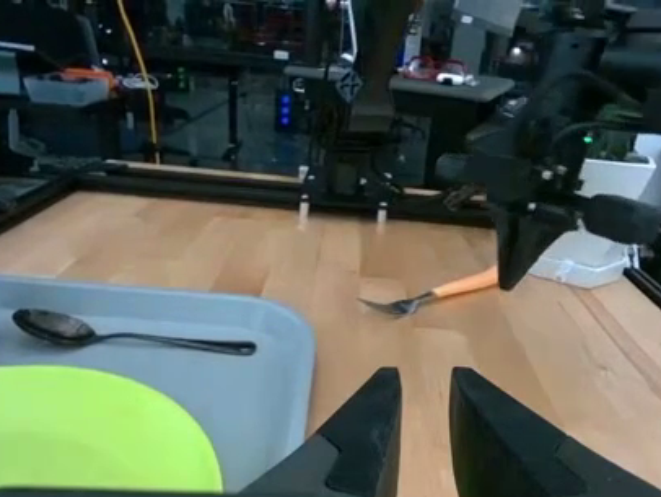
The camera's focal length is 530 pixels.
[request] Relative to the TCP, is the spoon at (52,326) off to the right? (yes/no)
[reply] no
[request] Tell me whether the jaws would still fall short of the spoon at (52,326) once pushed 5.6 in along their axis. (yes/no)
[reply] yes
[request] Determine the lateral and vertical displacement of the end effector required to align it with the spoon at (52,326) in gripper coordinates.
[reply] 10.0 in left / 3.9 in down
